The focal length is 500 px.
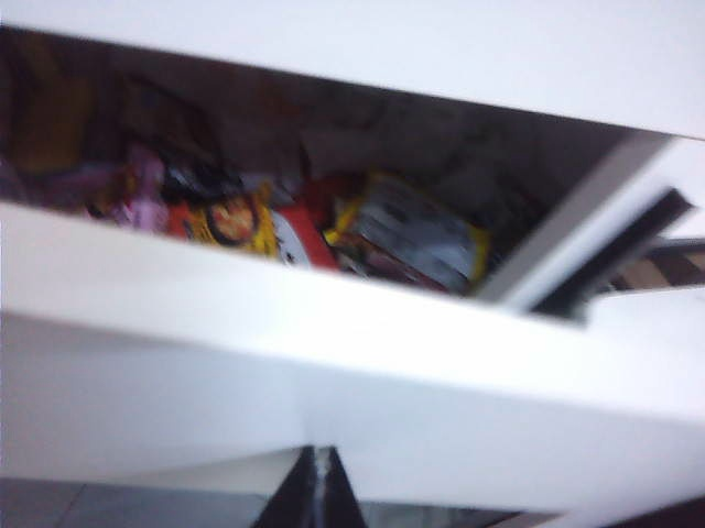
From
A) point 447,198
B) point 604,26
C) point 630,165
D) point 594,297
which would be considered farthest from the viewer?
point 447,198

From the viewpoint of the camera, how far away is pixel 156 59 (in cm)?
64.2

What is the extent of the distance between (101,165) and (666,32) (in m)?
0.524

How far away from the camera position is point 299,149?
0.671m

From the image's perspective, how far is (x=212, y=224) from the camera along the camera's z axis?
49.1cm

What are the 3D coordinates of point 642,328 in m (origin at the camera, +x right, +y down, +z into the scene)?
(0.175, 0.039, 0.312)

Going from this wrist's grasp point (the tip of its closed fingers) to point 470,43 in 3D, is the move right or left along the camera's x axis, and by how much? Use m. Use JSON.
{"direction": "right", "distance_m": 0.036}

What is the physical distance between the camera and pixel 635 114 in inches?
6.87

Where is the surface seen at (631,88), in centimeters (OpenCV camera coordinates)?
(8.7, -5.7, 16.1)

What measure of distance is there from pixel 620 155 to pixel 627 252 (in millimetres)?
58

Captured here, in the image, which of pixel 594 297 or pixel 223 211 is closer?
pixel 594 297

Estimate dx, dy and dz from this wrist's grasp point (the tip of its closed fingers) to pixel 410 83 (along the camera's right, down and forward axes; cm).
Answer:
(2.2, -8.5, 3.3)

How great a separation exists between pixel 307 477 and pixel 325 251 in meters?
0.442

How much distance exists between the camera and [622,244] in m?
0.264

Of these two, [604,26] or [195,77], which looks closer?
[604,26]

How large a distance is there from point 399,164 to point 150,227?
1.254 feet

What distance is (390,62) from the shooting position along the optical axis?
0.397ft

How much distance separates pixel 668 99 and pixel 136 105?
579 millimetres

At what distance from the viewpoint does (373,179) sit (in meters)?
0.599

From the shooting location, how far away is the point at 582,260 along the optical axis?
0.899ft

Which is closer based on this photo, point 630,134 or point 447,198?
point 630,134

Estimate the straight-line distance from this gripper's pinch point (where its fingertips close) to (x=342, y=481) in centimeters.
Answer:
1.2

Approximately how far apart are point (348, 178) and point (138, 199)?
283mm

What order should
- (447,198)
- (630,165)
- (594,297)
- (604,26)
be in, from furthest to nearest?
(447,198), (594,297), (630,165), (604,26)

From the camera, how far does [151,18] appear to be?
0.094 metres

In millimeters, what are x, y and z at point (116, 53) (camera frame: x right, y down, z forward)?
(-305, -264, 624)
